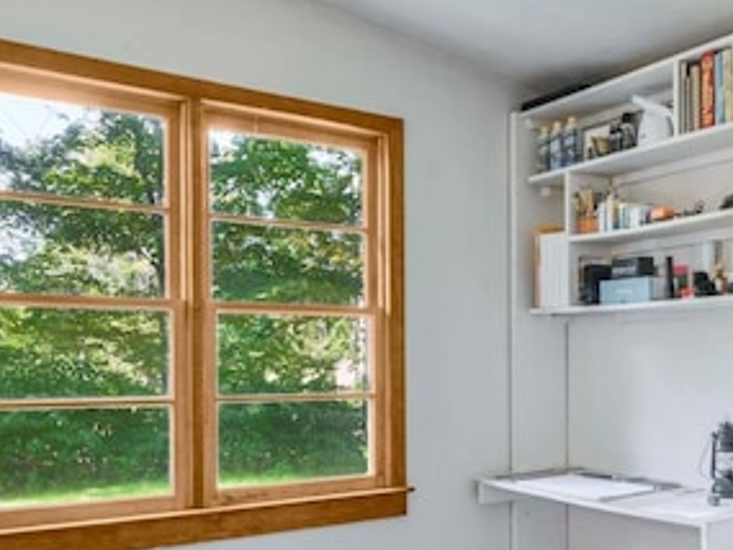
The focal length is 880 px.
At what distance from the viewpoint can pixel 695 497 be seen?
291 centimetres

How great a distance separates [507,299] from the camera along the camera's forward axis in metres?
3.71

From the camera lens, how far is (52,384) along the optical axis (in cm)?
304

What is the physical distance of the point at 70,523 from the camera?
296 cm

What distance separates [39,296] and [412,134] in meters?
1.48

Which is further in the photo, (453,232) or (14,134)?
(453,232)

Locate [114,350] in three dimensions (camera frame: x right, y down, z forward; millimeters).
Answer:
(-818, 265, 3129)

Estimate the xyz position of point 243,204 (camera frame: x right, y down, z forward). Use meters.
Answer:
(-0.43, -0.25, 3.37)

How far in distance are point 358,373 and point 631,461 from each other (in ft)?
3.83

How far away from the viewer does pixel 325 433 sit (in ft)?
11.2

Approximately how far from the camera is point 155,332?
10.5 ft

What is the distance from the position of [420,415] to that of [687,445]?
3.49ft

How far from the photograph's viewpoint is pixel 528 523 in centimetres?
367

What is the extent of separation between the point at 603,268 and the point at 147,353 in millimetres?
1747

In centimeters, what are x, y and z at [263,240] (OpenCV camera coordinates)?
(-36, -12, 339)

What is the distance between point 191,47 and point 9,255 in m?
0.93

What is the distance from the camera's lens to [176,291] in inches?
127

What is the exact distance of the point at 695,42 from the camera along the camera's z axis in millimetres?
3219

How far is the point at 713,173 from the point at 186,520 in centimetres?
225
